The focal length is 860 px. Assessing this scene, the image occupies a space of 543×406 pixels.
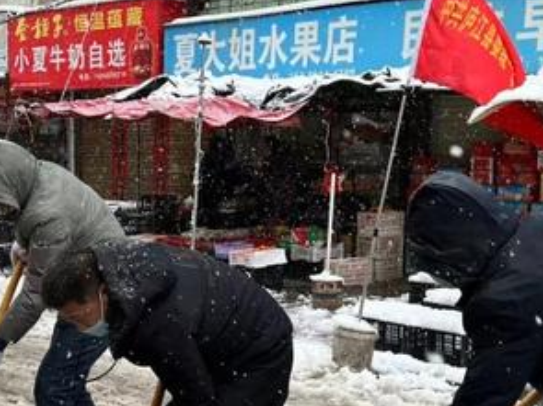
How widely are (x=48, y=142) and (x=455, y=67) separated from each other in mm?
12119

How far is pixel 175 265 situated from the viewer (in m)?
3.16

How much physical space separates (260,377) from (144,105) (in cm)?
821

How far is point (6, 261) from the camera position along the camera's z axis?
12576mm

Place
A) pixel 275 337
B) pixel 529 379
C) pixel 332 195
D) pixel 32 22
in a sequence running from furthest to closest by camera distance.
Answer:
pixel 32 22 → pixel 332 195 → pixel 275 337 → pixel 529 379

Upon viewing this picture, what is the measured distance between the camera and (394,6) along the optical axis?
36.4 feet

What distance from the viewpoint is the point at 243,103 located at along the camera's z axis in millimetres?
10671

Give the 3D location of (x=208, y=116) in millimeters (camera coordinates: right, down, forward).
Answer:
(-738, -998, 10190)

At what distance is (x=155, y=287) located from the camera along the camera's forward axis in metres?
3.03

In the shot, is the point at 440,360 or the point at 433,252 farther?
the point at 440,360

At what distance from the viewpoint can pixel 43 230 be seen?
4129mm

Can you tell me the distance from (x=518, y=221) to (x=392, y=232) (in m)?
10.2

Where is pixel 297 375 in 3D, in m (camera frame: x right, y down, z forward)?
(0.22, 1.48, 7.29)

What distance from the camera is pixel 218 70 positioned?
42.8 feet

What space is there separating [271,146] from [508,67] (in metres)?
6.90

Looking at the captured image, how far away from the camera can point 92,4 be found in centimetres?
1435

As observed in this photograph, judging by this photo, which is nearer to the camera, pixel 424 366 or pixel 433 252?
pixel 433 252

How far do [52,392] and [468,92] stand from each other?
15.4ft

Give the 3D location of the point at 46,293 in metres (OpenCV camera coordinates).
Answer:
(-0.80, 0.32, 3.02)

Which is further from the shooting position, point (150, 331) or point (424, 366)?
point (424, 366)

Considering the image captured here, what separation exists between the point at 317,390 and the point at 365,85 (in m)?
4.37

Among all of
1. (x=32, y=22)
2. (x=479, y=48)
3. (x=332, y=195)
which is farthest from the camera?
(x=32, y=22)

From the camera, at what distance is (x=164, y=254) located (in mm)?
3234
